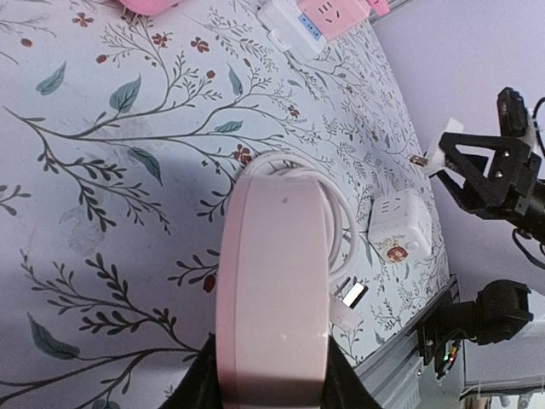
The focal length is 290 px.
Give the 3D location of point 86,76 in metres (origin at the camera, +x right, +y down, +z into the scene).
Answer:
(-0.104, -0.070, 0.132)

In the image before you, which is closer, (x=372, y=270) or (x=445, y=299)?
(x=372, y=270)

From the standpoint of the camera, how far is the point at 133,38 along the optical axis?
0.158m

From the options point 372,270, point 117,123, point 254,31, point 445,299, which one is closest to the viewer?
point 117,123

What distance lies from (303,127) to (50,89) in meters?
0.208

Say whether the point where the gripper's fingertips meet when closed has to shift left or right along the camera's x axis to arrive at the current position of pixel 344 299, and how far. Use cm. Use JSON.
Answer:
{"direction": "right", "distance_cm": 6.4}

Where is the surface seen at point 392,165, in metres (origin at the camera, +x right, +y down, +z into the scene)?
(0.185, -0.053, 0.409)

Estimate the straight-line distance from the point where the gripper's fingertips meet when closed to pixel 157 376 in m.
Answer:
0.071

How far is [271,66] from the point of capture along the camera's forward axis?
0.256m

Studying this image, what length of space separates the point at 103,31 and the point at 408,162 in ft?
1.583

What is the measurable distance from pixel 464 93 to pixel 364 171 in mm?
459

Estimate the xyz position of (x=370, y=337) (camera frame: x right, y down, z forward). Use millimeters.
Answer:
(97, 134, 251)

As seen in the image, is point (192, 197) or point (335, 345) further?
point (192, 197)

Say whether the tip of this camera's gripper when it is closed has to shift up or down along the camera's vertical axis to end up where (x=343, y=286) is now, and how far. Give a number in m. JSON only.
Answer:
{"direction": "down", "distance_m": 0.023}

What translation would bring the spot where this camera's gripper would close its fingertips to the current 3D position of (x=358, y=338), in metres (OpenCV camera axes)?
(0.080, 0.074, 0.143)

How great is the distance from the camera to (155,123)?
0.518ft

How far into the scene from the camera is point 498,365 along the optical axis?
449 mm

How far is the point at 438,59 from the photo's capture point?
58.2 cm

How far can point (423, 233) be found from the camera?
25.9 cm

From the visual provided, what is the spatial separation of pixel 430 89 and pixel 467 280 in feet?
1.518

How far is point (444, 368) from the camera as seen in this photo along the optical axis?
372 millimetres

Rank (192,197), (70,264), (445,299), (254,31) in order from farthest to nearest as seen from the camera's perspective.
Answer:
(445,299) → (254,31) → (192,197) → (70,264)

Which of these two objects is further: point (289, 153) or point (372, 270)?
point (372, 270)

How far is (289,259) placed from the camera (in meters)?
0.072

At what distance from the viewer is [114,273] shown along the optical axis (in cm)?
12.1

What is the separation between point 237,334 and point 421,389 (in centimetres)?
39.6

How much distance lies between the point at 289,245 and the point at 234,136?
0.460ft
